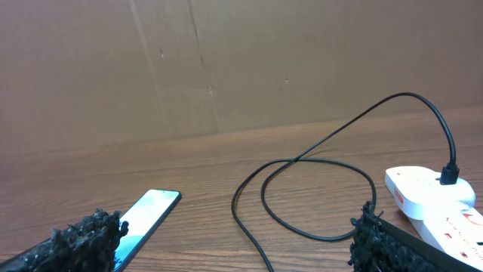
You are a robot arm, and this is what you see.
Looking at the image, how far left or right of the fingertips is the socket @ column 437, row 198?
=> Right by 21.3 centimeters.
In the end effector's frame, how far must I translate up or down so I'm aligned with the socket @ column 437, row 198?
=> Down by 10.0 centimeters.
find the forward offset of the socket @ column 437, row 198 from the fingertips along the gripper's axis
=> Approx. 14.0 centimeters.
